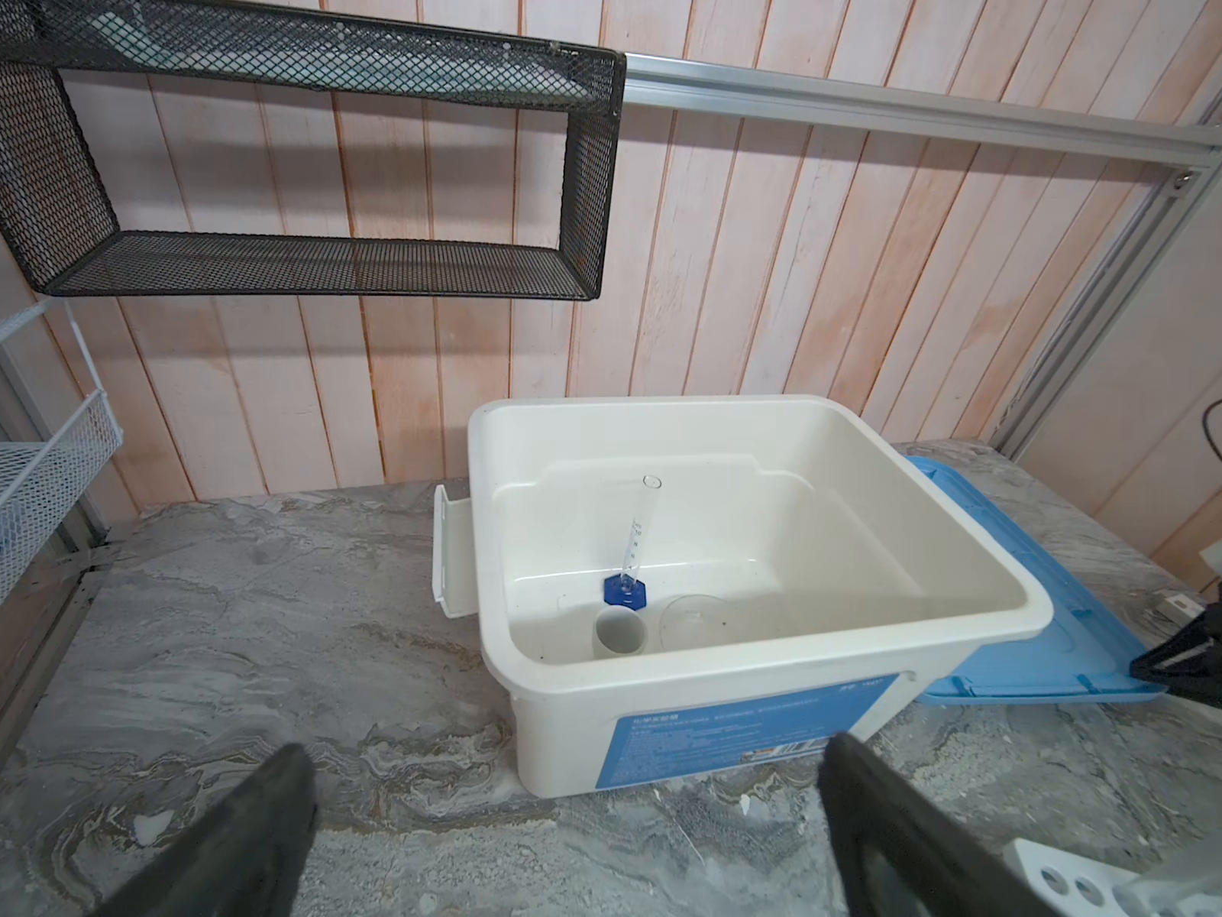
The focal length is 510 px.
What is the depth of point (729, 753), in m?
0.340
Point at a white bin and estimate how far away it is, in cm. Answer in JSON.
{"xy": [832, 578], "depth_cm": 44.4}
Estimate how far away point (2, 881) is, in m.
0.294
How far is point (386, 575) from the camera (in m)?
0.484
